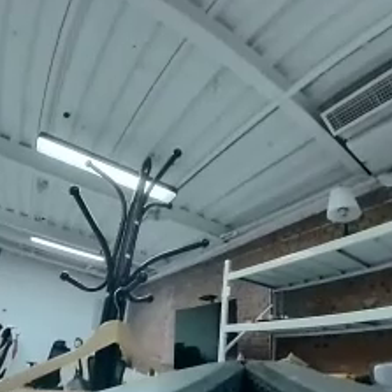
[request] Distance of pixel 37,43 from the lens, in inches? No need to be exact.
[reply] 66 inches
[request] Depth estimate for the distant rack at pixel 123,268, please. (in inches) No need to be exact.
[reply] 24 inches
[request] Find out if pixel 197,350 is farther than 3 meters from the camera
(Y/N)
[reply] N
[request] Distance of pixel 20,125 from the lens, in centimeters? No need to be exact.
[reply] 240 centimeters
